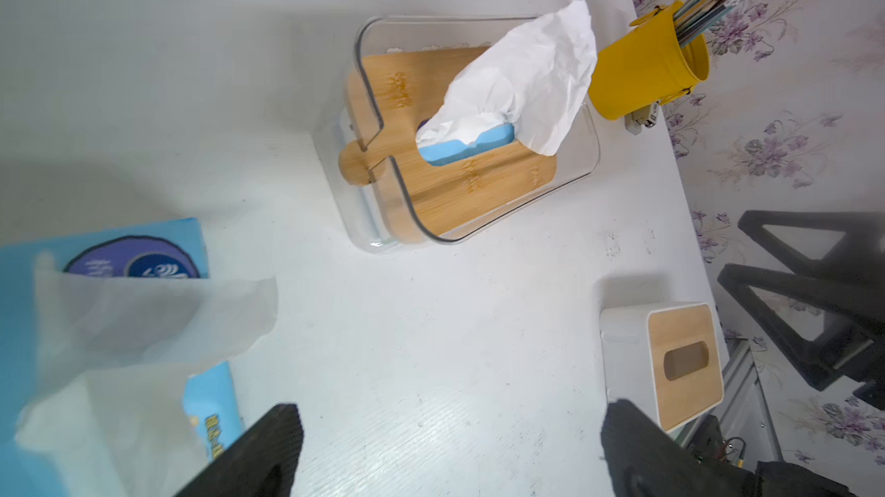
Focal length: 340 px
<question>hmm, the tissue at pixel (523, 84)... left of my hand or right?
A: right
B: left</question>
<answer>A: right</answer>
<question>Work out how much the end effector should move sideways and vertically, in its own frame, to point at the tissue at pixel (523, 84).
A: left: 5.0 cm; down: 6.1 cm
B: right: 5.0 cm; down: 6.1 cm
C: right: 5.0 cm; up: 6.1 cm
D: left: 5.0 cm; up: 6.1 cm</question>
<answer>C: right: 5.0 cm; up: 6.1 cm</answer>
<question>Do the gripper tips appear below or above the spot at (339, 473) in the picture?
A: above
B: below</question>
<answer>A: above</answer>
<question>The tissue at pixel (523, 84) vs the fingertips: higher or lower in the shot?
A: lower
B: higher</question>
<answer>B: higher</answer>
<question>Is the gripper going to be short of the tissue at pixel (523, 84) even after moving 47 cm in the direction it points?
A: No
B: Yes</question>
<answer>A: No</answer>
